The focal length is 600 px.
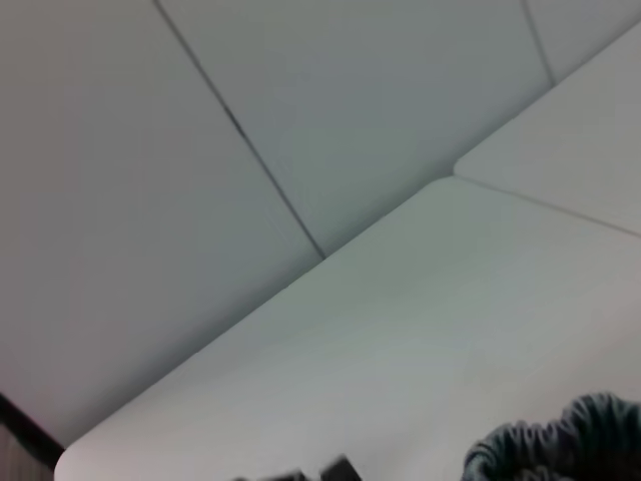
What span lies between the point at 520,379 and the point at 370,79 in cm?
39.8

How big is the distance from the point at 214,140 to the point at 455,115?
1.023 ft

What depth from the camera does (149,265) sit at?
69.3 centimetres

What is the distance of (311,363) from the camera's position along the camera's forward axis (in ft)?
2.006

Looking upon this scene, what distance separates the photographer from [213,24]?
2.069 feet

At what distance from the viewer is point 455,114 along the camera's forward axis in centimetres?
77.9

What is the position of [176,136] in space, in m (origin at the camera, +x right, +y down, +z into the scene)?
(-0.161, -0.113, 0.655)

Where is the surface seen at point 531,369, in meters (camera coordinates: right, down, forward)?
(0.159, 0.099, 0.473)

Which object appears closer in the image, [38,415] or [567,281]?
[567,281]

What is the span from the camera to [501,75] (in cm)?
78.5

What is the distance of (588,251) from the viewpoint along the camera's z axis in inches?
21.46

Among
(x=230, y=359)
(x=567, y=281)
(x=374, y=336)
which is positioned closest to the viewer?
(x=567, y=281)

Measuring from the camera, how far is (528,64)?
2.607 feet

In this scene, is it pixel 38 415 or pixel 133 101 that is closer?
pixel 133 101

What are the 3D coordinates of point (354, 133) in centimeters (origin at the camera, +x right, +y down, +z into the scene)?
(3.4, -13.1, 73.4)

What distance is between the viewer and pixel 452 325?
0.556 m

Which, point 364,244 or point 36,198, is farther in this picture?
point 364,244

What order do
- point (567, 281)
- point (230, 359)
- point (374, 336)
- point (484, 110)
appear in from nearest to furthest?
point (567, 281)
point (374, 336)
point (230, 359)
point (484, 110)

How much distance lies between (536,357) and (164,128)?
1.413 ft

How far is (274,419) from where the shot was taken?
573 millimetres

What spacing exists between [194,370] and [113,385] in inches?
4.17

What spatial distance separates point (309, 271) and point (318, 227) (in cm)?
5.5

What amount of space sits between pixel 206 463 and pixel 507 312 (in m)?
0.309
